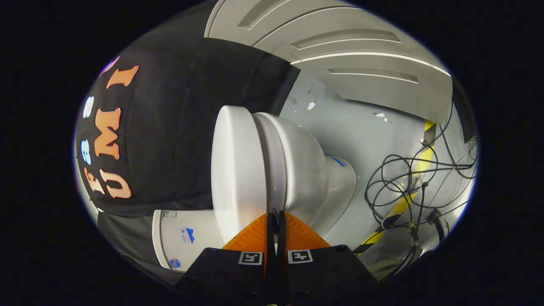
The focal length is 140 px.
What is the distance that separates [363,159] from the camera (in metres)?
0.419

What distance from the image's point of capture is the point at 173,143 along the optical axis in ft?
2.271

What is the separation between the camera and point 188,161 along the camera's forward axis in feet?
2.578

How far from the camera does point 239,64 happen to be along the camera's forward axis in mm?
683

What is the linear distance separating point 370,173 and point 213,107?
89.6 cm

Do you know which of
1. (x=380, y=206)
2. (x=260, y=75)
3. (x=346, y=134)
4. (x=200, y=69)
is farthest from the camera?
(x=260, y=75)

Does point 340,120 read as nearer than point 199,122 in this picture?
Yes

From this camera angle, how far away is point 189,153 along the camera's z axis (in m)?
0.773

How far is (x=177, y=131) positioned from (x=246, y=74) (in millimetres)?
614

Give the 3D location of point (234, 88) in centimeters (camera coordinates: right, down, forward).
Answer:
(-26.2, -49.4, 74.4)

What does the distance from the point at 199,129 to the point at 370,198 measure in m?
0.957

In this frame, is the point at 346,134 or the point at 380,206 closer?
the point at 380,206

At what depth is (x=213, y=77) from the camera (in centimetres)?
65.1

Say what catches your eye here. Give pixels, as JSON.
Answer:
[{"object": "bowl", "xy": [297, 170]}, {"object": "toilet lid", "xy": [236, 170]}]

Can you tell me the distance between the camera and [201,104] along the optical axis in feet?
2.279

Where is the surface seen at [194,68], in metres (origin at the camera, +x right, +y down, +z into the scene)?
(-0.522, -0.641, 0.564)

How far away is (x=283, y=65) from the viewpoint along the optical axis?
31.75 inches

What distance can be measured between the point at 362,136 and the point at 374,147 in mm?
73
